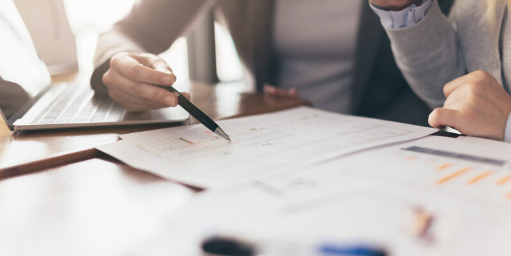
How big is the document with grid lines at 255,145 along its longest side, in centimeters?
33.2 centimeters

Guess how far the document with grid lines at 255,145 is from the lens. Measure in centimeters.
41.8 centimeters

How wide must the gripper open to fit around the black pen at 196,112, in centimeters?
1.0 centimeters

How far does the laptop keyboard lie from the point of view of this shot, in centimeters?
56.9 centimeters

